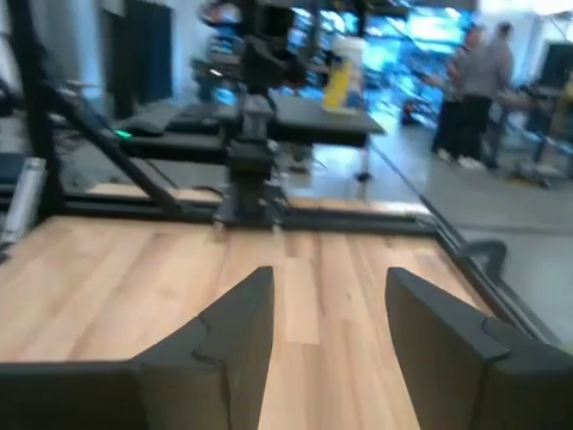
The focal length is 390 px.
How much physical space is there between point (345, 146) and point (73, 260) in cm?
72.8

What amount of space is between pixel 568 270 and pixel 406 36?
336.3cm

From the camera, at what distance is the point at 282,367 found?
42.1 cm

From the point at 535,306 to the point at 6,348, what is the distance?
229.6cm

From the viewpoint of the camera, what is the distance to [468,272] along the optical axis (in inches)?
24.35

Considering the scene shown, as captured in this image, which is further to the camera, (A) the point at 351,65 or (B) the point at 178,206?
(A) the point at 351,65

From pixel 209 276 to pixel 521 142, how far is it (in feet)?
15.856

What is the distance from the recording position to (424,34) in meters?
4.602

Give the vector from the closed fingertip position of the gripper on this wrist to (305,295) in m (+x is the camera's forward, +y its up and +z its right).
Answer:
(0.439, -0.095, 0.013)

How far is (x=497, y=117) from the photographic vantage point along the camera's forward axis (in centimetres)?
427.7

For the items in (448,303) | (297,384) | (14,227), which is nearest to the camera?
(448,303)

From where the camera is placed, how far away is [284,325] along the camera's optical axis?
484mm

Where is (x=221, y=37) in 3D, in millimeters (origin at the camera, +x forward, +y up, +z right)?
(520, 237, -87)

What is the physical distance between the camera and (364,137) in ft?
3.476

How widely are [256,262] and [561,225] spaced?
330.5 cm

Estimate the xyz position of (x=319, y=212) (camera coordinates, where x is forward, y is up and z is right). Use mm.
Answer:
(797, 6, 68)

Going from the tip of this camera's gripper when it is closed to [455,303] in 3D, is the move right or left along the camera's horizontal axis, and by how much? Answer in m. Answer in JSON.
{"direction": "right", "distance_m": 0.022}

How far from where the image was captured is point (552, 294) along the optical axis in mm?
2110

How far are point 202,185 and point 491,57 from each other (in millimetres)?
4018

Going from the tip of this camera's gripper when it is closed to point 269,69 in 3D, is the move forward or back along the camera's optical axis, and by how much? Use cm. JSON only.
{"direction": "forward", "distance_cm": 39.6}

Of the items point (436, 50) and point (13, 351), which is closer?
point (13, 351)

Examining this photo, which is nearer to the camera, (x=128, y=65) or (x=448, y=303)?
(x=448, y=303)

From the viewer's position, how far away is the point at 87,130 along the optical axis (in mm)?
679

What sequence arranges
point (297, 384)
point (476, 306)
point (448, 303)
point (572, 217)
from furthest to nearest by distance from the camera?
1. point (572, 217)
2. point (476, 306)
3. point (297, 384)
4. point (448, 303)

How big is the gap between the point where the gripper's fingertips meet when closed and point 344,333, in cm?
39.5

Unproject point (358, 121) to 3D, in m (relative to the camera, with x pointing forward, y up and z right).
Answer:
(1.097, 0.266, 0.206)

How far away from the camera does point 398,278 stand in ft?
0.314
